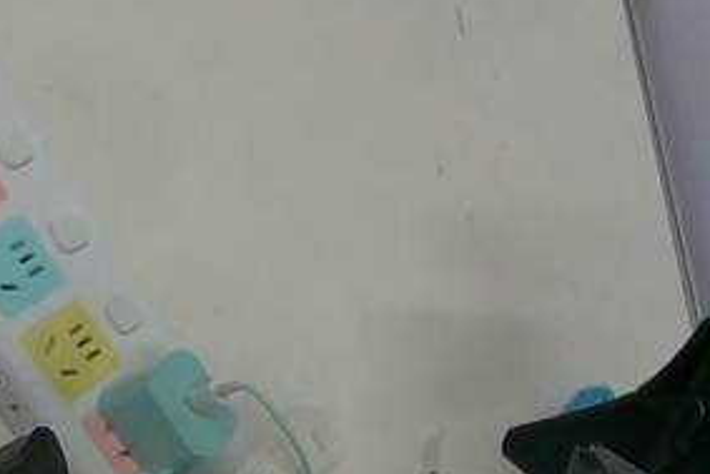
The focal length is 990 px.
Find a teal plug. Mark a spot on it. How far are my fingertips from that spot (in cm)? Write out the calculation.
Where the fingertips would meet: at (311, 464), depth ≈ 14.9 cm
Teal plug: at (171, 427), depth ≈ 38.5 cm
Ahead = object depth − fingertip depth = 38.5 − 14.9 = 23.6 cm
Right of the fingertips ≈ -6.4 cm
Down from the fingertips ≈ 1.4 cm
Distance = √(ahead² + right² + down²) = √(23.6² + (-6.4)² + 1.4²) = 24.5 cm
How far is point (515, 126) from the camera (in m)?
0.722
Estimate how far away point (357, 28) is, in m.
0.630
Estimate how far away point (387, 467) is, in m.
0.550
